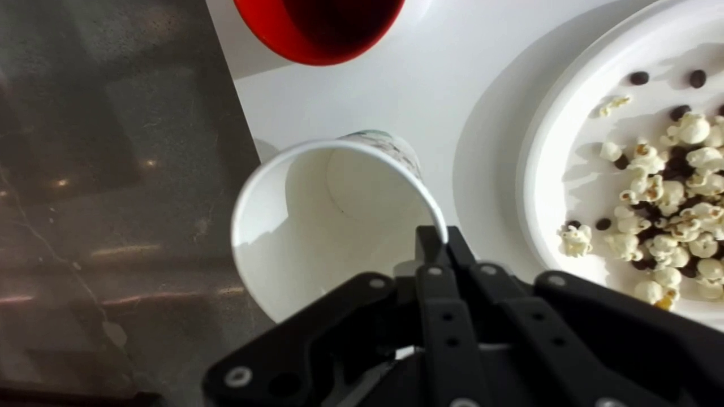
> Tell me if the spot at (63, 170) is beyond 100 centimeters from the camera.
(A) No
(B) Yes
B
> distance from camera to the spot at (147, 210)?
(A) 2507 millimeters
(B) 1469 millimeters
B
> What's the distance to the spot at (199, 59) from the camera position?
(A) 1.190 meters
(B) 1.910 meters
A
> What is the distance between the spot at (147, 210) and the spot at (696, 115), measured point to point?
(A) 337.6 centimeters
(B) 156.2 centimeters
B
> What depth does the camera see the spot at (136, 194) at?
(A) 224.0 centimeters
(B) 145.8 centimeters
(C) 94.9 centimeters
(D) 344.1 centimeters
B
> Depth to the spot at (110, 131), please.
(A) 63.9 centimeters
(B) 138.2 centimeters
B
